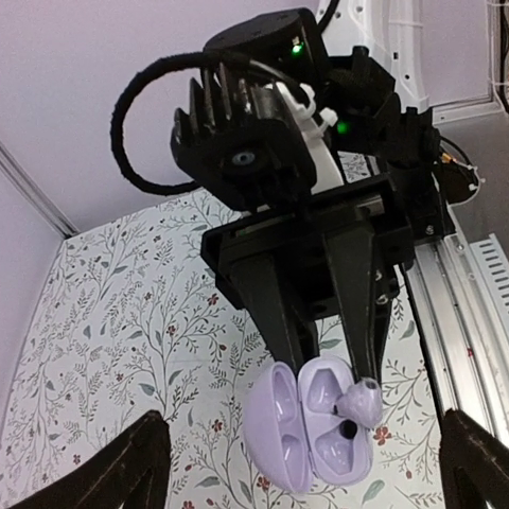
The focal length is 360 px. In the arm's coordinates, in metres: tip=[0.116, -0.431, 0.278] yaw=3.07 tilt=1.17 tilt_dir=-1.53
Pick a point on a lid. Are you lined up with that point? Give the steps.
Lid: at (296, 435)
Going straight down, the gripper lands at: (323, 446)
Gap right in the picture: about -0.008 m
Gap up in the picture: about 0.003 m
Picture right, in the arm's axes = (cos(yaw), sin(yaw)) = (cos(3.07), sin(3.07)) = (-0.997, 0.072)
Picture up, in the arm's axes = (-sin(yaw), cos(yaw)) = (-0.072, -0.997)
Move = gap right * picture right + gap up * picture up = -0.008 * (-0.997, 0.072) + 0.003 * (-0.072, -0.997) = (0.008, -0.004) m
Target = tip + move = (0.116, -0.431) + (0.008, -0.004) = (0.124, -0.435) m
Distance to move = sqrt(0.008^2 + (-0.004)^2) = 0.009 m
Lined up (within 0.02 m)? 0.009 < 0.02, so yes
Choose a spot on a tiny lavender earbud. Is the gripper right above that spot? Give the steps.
Tiny lavender earbud: at (360, 405)
Going straight down, the gripper lands at: (323, 446)
Gap right in the picture: about 0.015 m
Gap up in the picture: about 0.010 m
Picture right, in the arm's axes = (cos(yaw), sin(yaw)) = (cos(3.07), sin(3.07)) = (-0.997, 0.072)
Picture up, in the arm's axes = (-sin(yaw), cos(yaw)) = (-0.072, -0.997)
Move = gap right * picture right + gap up * picture up = 0.015 * (-0.997, 0.072) + 0.010 * (-0.072, -0.997) = (-0.016, -0.009) m
Target = tip + move = (0.116, -0.431) + (-0.016, -0.009) = (0.100, -0.440) m
Distance to move = sqrt((-0.016)^2 + (-0.009)^2) = 0.018 m
Lined up (within 0.02 m)? 0.018 < 0.02, so yes
